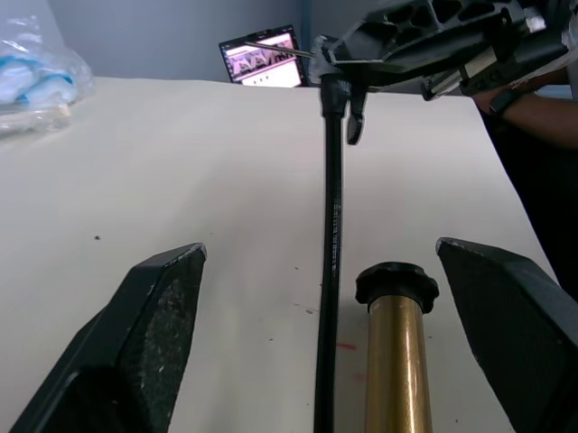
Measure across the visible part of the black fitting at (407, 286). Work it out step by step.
Actual size ≈ 4.2 cm
Edges: (356, 280), (438, 291)
Size in pixels = √((438 - 356)² + (291 - 280)²) = 83 px
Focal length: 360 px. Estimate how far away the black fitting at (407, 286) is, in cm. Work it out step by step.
Distance = focal length · actual size / size in pixels = 360 · 4.2 / 83 = 18.2 cm
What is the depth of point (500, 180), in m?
0.32
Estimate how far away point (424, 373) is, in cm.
15.3
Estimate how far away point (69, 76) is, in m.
0.56
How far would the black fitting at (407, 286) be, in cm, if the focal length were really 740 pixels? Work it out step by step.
Distance = focal length · actual size / size in pixels = 740 · 4.2 / 83 = 37.4 cm
